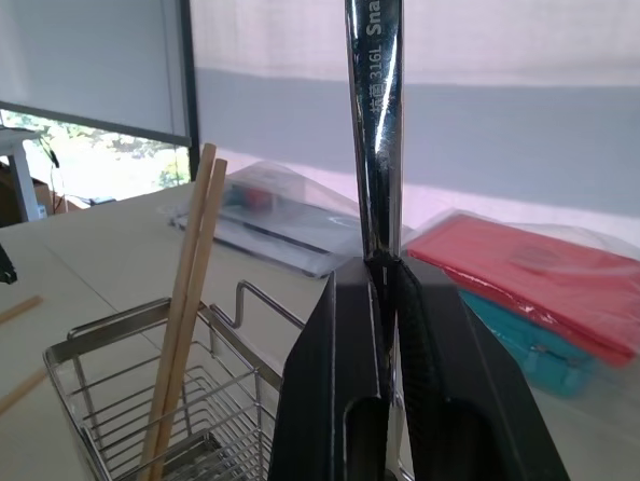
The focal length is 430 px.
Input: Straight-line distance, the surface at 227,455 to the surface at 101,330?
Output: about 15.1 centimeters
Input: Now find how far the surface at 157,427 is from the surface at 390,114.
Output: about 24.0 centimeters
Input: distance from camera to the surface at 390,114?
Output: about 8.9 centimeters
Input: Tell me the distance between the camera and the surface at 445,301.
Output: about 7.5 centimeters
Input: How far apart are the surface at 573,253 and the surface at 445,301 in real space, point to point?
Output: about 47.8 centimeters
